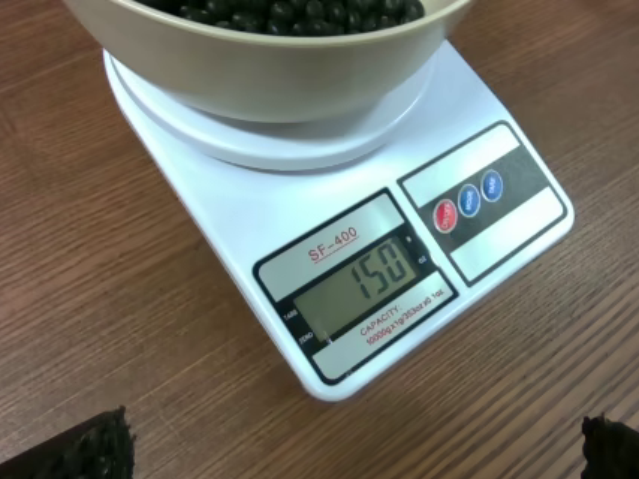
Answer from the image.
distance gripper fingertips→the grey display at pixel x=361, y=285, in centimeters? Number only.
11
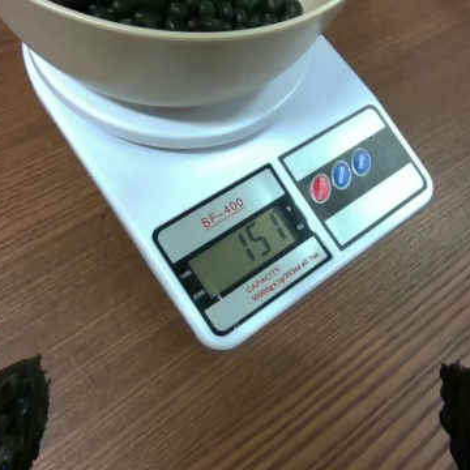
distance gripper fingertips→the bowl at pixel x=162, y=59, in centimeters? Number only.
10
